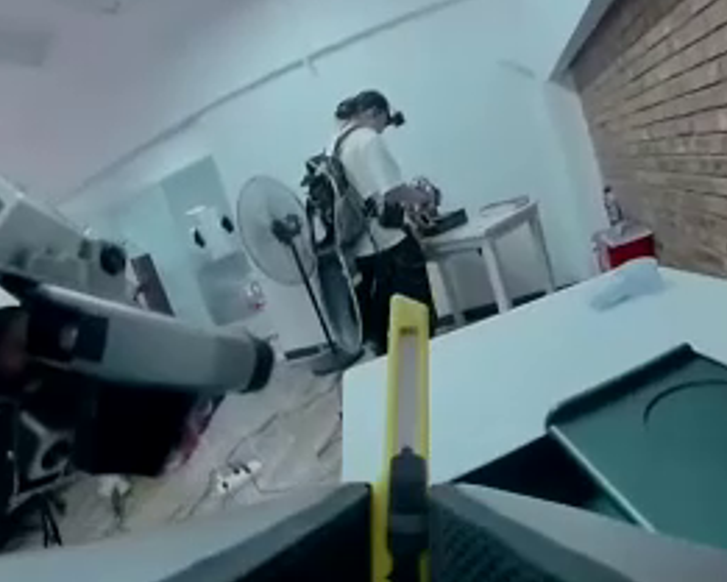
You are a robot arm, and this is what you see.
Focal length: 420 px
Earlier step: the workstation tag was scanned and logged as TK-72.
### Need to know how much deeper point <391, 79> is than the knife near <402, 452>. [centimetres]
230cm.

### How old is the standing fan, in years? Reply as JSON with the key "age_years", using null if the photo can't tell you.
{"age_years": null}

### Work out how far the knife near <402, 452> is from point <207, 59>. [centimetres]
327cm.

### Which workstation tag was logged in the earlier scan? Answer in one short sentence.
The workstation tag was logged as TK-72.

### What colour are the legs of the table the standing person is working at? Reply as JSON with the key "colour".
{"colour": "white"}

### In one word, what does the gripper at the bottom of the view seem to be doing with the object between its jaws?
Holding

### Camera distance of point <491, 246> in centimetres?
174cm.

